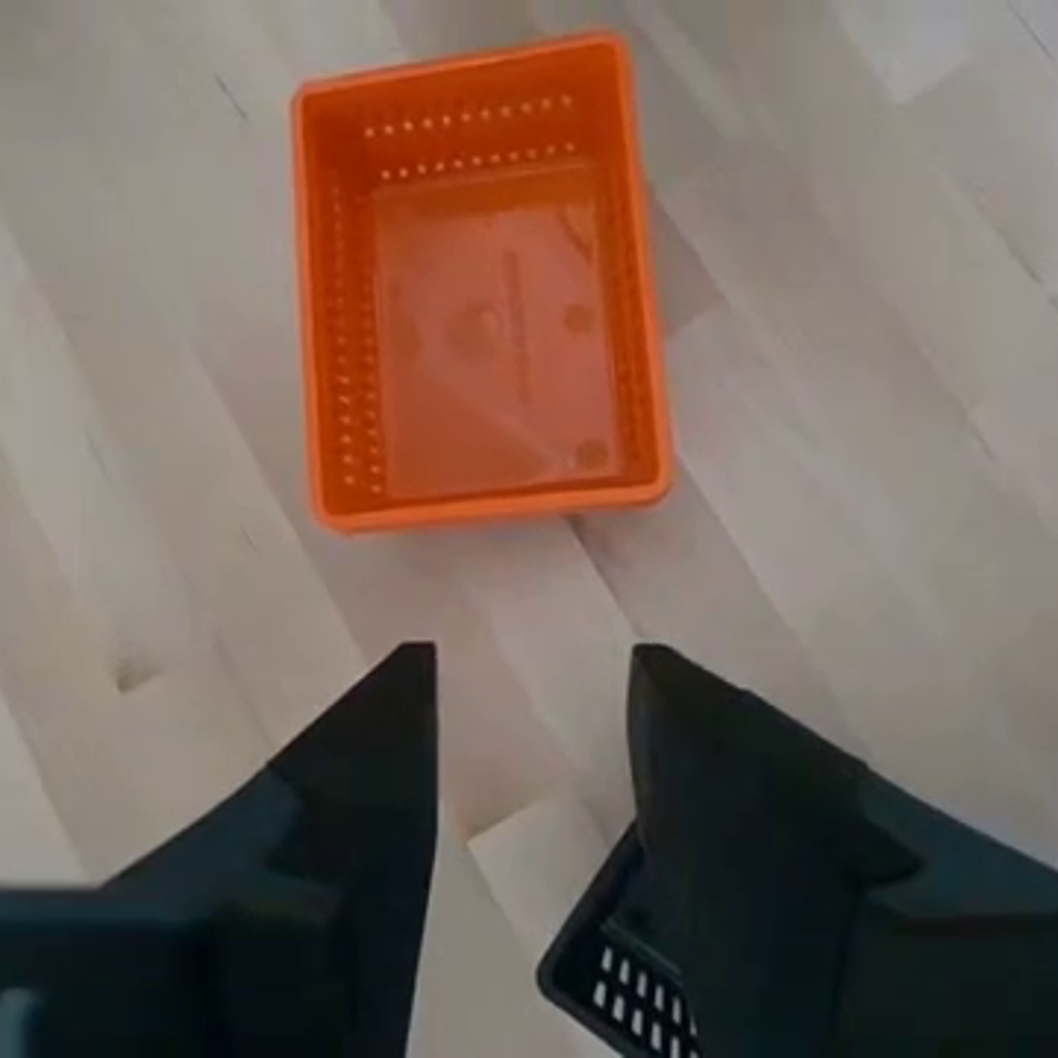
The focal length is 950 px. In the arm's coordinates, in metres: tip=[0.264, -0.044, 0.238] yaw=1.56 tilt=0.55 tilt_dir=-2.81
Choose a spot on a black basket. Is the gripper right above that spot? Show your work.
Black basket: at (603, 974)
Spot straight below the gripper: (602, 676)
Offset right in the picture ≈ -0.001 m
Offset up in the picture ≈ -0.102 m
Picture right, in the arm's axes = (cos(yaw), sin(yaw)) = (cos(1.56), sin(1.56)) = (0.011, 1.000)
Picture up, in the arm's axes = (-sin(yaw), cos(yaw)) = (-1.000, 0.011)
Move = offset right × picture right + offset up × picture up = -0.001 × (0.011, 1.000) + (-0.102) × (-1.000, 0.011) = (0.102, -0.002) m
Goal = tip + move = (0.264, -0.044) + (0.102, -0.002) = (0.366, -0.046) m
Distance to move = √(0.102² + (-0.002)²) = 0.102 m
Lined up (within 0.02 m)? 0.102 ≥ 0.02, so no
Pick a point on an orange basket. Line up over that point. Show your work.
Orange basket: at (480, 321)
Spot straight below the gripper: (602, 676)
Offset right in the picture ≈ -0.041 m
Offset up in the picture ≈ 0.131 m
Picture right, in the arm's axes = (cos(yaw), sin(yaw)) = (cos(1.56), sin(1.56)) = (0.011, 1.000)
Picture up, in the arm's axes = (-sin(yaw), cos(yaw)) = (-1.000, 0.011)
Move = offset right × picture right + offset up × picture up = -0.041 × (0.011, 1.000) + 0.131 × (-1.000, 0.011) = (-0.131, -0.040) m
Goal = tip + move = (0.264, -0.044) + (-0.131, -0.040) = (0.133, -0.084) m
Distance to move = √((-0.131)² + (-0.040)²) = 0.137 m
Lined up to begin with (within 0.02 m)? 0.137 ≥ 0.02, so no
